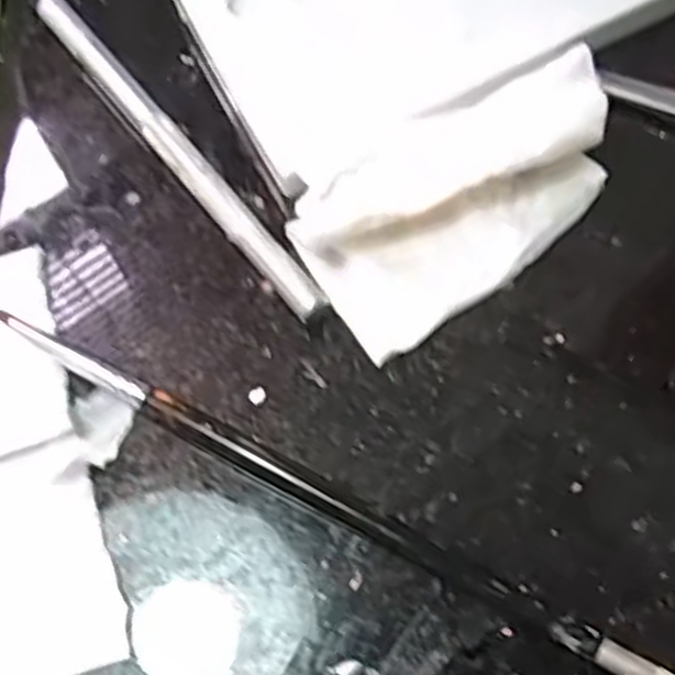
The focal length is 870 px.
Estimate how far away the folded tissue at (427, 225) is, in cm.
20.6
